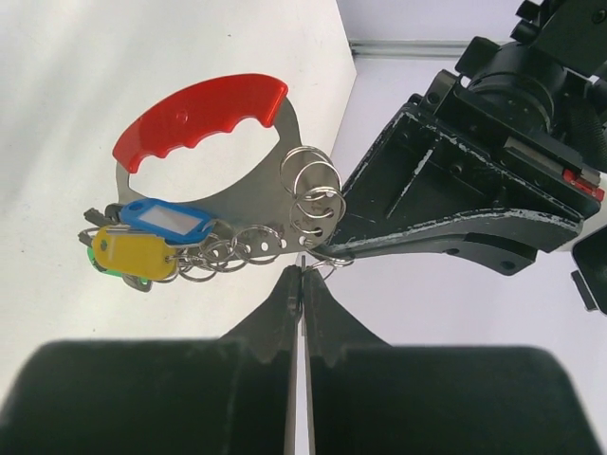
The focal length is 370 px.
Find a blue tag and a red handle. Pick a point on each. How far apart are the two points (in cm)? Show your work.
Blue tag: at (175, 223), depth: about 15.5 cm
Red handle: at (207, 108), depth: about 15.4 cm
Gap in the image plane: about 5.0 cm
Depth gap = 15.5 - 15.4 = 0.1 cm
Distance = sqrt(gap in the image plane^2 + depth gap^2) = sqrt(5.0^2 + 0.1^2) = 5.0 cm
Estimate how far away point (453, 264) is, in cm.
70.6
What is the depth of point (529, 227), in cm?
17.6
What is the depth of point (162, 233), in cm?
15.6
